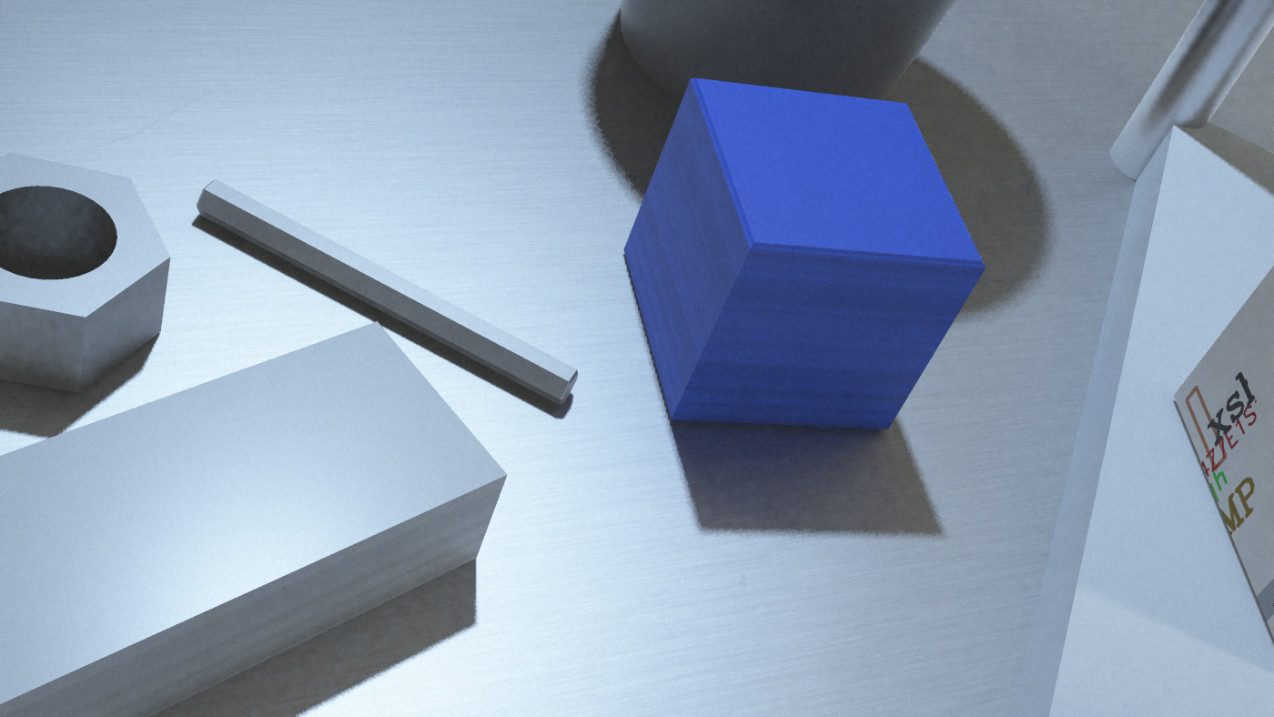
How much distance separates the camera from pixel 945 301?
0.27 m

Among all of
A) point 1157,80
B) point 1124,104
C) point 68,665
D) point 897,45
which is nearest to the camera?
point 68,665

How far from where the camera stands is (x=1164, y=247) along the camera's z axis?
1.097 ft

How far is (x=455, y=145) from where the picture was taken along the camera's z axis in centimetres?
31.8

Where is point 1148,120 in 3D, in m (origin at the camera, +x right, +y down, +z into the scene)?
(0.117, -0.054, 0.374)

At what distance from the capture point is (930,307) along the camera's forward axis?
0.27 m

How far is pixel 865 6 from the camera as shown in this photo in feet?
1.05

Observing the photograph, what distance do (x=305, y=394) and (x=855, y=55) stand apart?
149 millimetres

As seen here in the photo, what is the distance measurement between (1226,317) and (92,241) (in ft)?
0.70

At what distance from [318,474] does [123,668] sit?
0.125ft

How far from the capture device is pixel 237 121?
305 millimetres

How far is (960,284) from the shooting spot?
0.891ft

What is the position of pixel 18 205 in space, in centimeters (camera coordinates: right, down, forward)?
(-9.6, -2.4, 25.5)

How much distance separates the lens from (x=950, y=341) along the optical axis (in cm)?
32.1

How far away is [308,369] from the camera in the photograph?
24.0 centimetres

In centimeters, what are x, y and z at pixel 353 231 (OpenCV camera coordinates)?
(-5.1, -2.3, 29.3)

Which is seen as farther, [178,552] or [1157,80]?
[1157,80]

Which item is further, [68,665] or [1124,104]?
[1124,104]

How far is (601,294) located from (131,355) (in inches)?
3.36

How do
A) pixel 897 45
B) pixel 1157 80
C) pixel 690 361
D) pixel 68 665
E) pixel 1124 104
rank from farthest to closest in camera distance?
pixel 1124 104
pixel 1157 80
pixel 897 45
pixel 690 361
pixel 68 665

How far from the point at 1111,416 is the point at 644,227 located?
0.296 ft

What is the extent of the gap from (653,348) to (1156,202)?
4.87 inches
